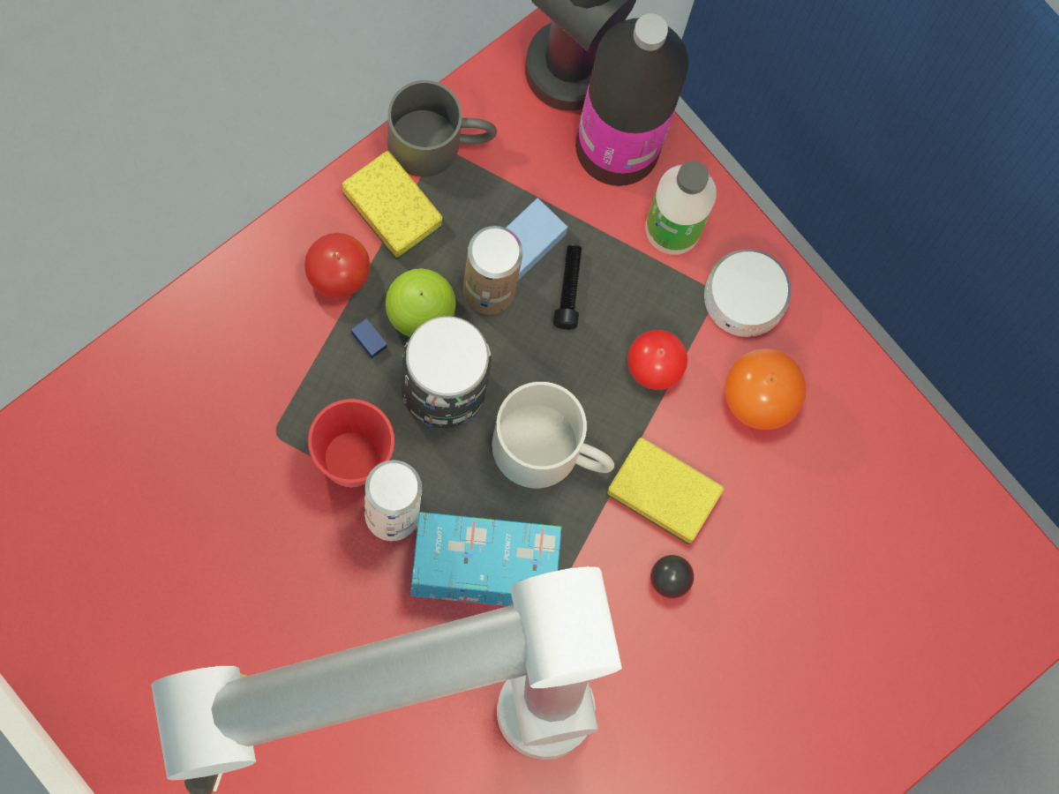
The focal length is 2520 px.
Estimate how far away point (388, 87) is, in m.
3.35
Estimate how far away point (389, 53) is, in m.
3.36
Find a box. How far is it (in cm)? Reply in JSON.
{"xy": [537, 233], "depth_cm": 254.2}
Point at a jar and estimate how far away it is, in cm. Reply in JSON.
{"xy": [445, 371], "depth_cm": 240.0}
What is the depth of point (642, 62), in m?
2.33
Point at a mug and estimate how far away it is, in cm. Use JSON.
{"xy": [430, 128], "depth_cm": 258.8}
